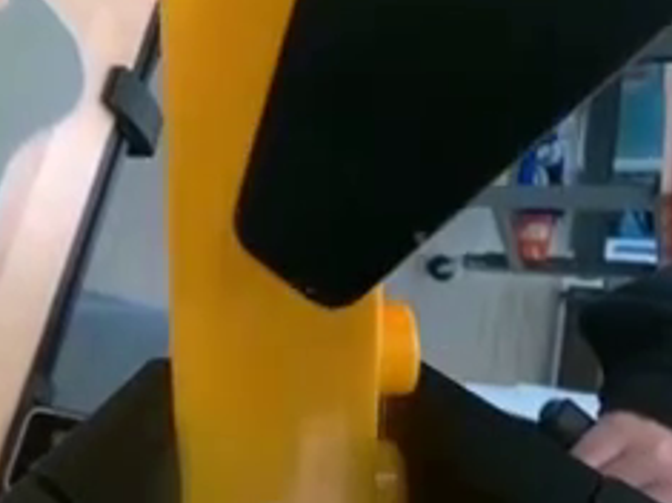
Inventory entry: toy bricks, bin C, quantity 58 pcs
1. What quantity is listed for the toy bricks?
58 pcs
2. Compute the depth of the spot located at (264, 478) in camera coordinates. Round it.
It's 9 cm away.
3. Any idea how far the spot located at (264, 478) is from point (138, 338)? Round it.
It comes to 47 cm.
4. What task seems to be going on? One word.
Grasping
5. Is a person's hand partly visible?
Yes, at the lower right.
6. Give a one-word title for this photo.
Close-up
